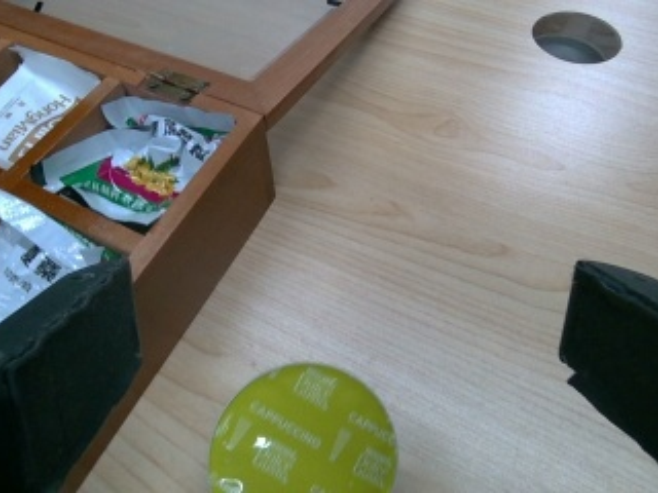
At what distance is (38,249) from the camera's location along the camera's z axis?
0.477 ft

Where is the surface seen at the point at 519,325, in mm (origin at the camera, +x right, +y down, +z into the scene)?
(75, 32, 180)

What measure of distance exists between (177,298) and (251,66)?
6.23 inches

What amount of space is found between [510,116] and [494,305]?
110 millimetres

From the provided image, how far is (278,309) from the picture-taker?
0.185m

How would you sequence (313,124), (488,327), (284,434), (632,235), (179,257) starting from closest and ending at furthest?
(284,434)
(179,257)
(488,327)
(632,235)
(313,124)

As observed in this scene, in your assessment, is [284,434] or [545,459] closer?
[284,434]

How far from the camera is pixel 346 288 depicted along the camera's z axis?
7.44 inches

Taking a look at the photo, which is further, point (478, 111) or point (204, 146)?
point (478, 111)

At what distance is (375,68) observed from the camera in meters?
0.258

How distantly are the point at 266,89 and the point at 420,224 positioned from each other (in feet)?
0.293

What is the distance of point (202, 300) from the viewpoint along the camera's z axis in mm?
183

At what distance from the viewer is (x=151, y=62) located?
0.188 m

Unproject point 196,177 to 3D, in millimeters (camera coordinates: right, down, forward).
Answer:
(-46, -24, 153)

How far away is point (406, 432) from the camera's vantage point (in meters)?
0.161

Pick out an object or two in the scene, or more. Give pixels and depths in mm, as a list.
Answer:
- green capsule (303, 432): 126 mm

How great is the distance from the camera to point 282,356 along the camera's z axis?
0.175 meters

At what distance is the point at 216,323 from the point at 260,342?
0.020 metres
